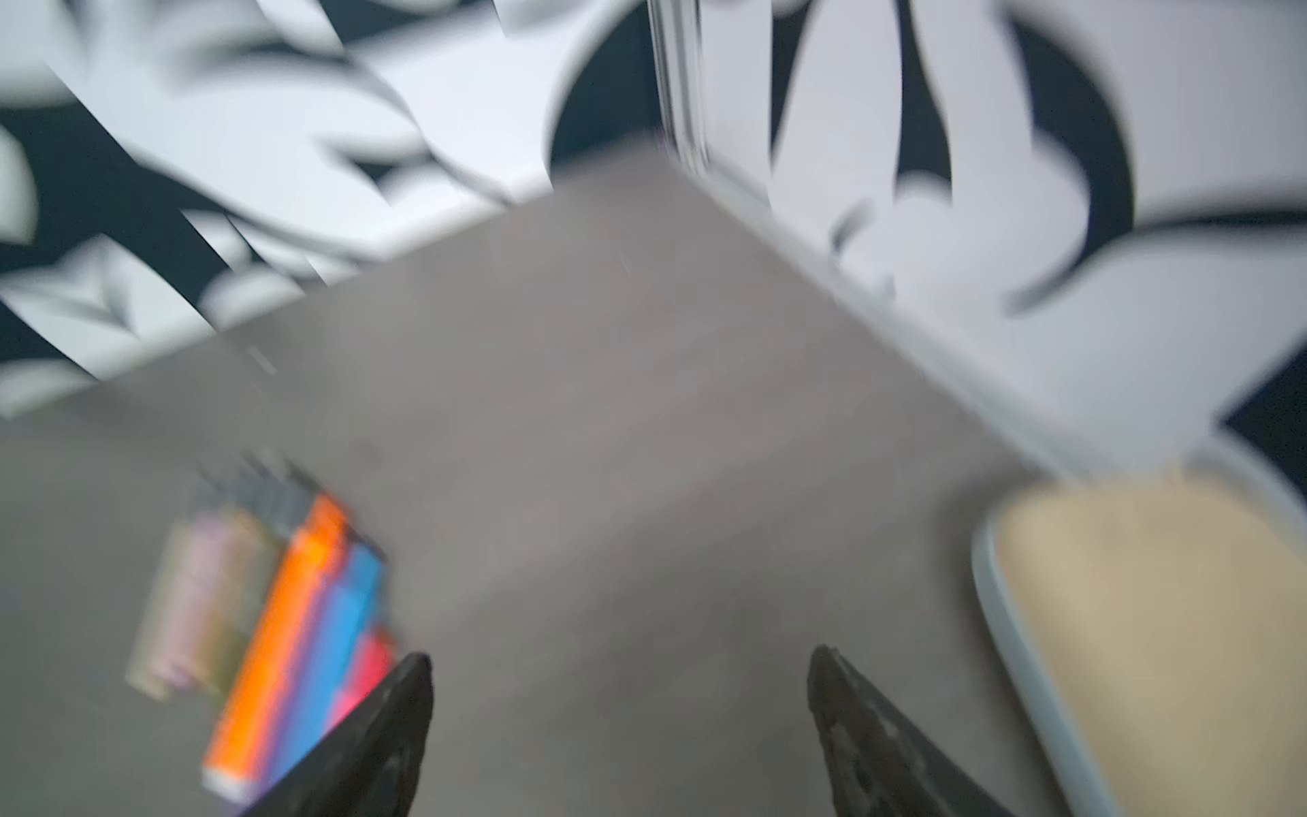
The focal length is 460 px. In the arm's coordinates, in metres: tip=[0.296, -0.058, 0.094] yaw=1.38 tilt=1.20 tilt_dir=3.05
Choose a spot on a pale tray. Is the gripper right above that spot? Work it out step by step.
Pale tray: at (1167, 636)
Where the gripper would land: (686, 740)
Error right in the picture ≈ 0.129 m
Error up in the picture ≈ 0.011 m
Picture right, in the arm's axes = (cos(yaw), sin(yaw)) = (cos(1.38), sin(1.38)) = (0.190, 0.982)
Picture up, in the arm's axes = (-sin(yaw), cos(yaw)) = (-0.982, 0.190)
Move = error right * picture right + error up * picture up = 0.129 * (0.190, 0.982) + 0.011 * (-0.982, 0.190) = (0.014, 0.129) m
New position = tip + move = (0.296, -0.058) + (0.014, 0.129) = (0.310, 0.071) m
Length of the move = sqrt(0.014^2 + 0.129^2) = 0.130 m
Lined up (within 0.02 m)? 0.130 >= 0.02, so no
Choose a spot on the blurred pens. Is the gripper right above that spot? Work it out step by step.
Blurred pens: at (283, 636)
Where the gripper would land: (686, 740)
Error right in the picture ≈ -0.172 m
Error up in the picture ≈ 0.040 m
Picture right, in the arm's axes = (cos(yaw), sin(yaw)) = (cos(1.38), sin(1.38)) = (0.190, 0.982)
Picture up, in the arm's axes = (-sin(yaw), cos(yaw)) = (-0.982, 0.190)
Move = error right * picture right + error up * picture up = -0.172 * (0.190, 0.982) + 0.040 * (-0.982, 0.190) = (-0.072, -0.161) m
New position = tip + move = (0.296, -0.058) + (-0.072, -0.161) = (0.224, -0.219) m
Length of the move = sqrt((-0.072)^2 + (-0.161)^2) = 0.176 m
Lined up (within 0.02 m)? 0.176 >= 0.02, so no
